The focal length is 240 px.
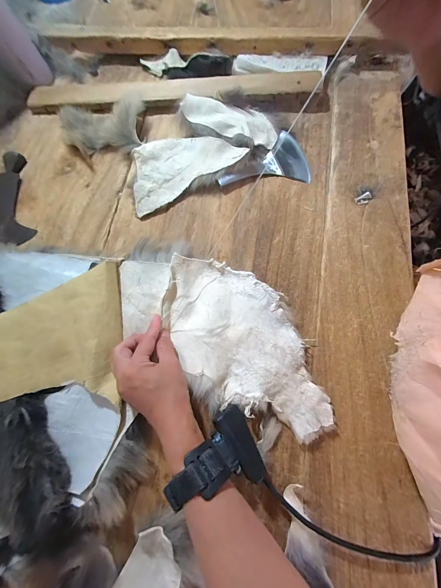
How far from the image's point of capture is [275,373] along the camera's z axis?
0.931 ft

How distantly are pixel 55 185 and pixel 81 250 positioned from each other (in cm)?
12.9

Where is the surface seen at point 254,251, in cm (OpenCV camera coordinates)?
(4.8, -6.0, 33.4)

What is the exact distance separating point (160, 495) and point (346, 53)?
0.663 meters

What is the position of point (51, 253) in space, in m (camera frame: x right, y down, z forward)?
(-0.236, -0.057, 0.351)

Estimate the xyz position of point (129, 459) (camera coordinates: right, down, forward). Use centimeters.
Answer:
(-9.7, 17.8, 27.3)

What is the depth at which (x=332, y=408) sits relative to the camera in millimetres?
277

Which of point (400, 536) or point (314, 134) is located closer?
point (400, 536)

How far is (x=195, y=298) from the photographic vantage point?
31.6 centimetres

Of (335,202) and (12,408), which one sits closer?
(12,408)

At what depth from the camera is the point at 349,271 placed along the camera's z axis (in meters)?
0.315

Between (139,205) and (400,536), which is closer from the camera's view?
(400,536)

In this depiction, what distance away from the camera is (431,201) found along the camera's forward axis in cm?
116.0

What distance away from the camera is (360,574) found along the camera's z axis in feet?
0.794

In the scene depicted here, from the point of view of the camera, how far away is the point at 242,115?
366 millimetres

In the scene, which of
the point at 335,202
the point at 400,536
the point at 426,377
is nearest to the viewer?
the point at 426,377

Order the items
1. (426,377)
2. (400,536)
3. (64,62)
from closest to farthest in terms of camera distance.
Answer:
(426,377), (400,536), (64,62)

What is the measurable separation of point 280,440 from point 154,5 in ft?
2.295

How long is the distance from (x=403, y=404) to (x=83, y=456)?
0.340 m

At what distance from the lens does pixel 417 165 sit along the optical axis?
46.39 inches

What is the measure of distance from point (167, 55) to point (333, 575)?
28.45 inches

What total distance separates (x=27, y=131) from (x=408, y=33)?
0.545 meters

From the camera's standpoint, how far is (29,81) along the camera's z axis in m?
0.426
